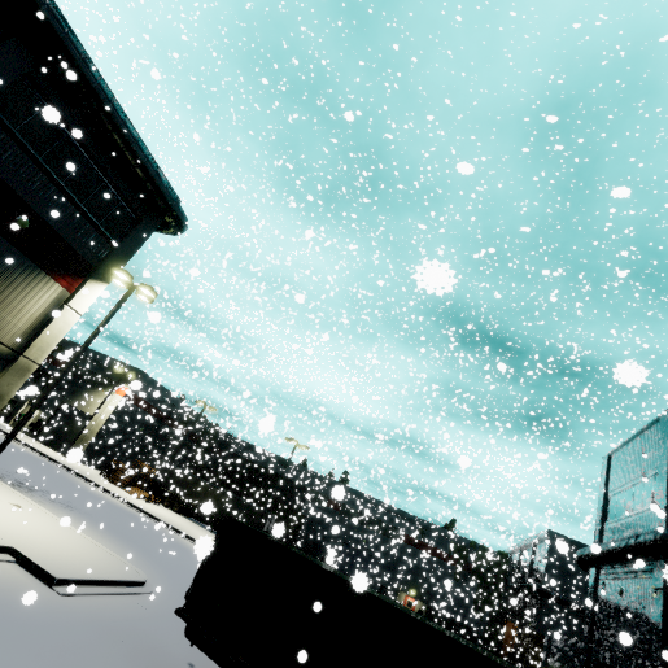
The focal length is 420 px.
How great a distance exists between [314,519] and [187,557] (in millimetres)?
34983

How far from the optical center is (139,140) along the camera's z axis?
18579 mm

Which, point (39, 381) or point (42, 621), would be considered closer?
point (42, 621)

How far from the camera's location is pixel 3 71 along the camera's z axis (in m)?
13.4

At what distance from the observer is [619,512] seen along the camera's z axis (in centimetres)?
2278

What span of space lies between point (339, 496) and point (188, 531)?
3651cm

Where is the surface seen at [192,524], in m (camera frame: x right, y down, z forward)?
(-13.21, 17.69, 40.98)

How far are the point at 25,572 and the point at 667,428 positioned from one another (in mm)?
24873

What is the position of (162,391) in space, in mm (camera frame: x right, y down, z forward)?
(-21182, 6805, 53045)

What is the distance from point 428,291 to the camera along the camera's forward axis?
1.60m

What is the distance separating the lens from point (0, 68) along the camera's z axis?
13.3 m

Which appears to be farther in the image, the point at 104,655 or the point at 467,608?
the point at 467,608

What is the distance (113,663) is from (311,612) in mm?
4946

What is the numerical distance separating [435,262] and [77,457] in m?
2.55

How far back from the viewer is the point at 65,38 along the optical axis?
13.6m

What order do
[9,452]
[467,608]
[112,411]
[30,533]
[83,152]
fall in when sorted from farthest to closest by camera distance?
[467,608] → [112,411] → [9,452] → [83,152] → [30,533]

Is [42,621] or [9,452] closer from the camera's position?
[42,621]

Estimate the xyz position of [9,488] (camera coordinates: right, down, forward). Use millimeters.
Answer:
(-14683, 6885, 19948)

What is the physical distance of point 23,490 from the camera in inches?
883

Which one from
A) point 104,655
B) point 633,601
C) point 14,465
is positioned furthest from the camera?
point 14,465

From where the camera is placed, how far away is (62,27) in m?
13.5

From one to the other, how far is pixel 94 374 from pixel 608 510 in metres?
51.5

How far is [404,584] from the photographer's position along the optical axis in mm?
53060
